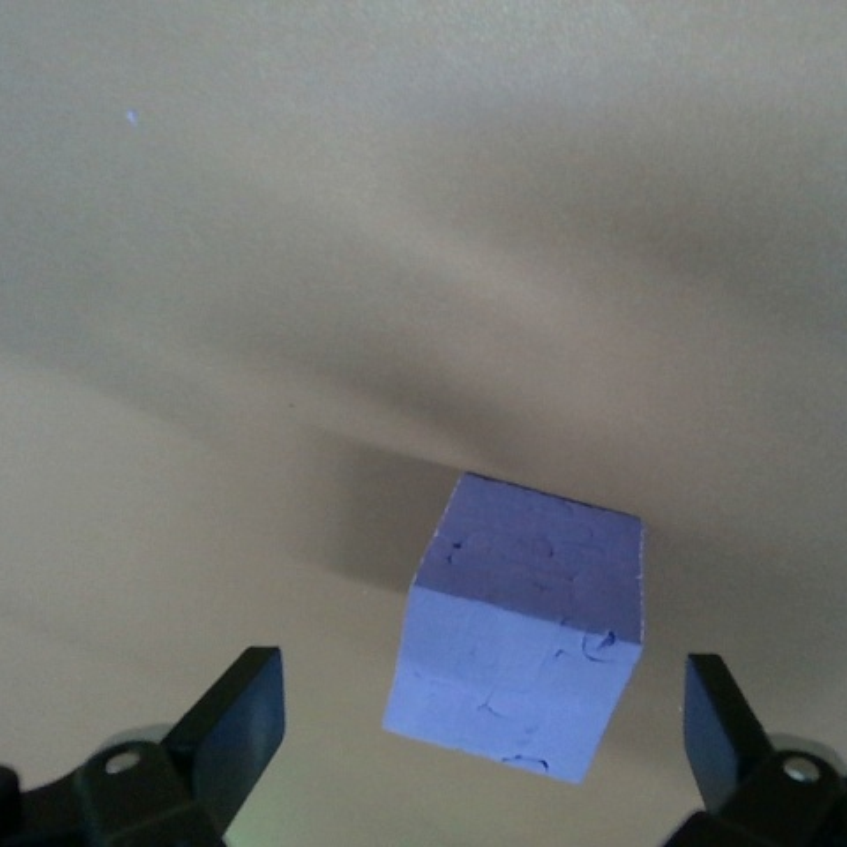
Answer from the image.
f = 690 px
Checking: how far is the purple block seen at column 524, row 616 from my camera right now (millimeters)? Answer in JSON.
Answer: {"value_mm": 176}
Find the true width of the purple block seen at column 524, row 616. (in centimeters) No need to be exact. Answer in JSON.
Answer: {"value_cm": 6}
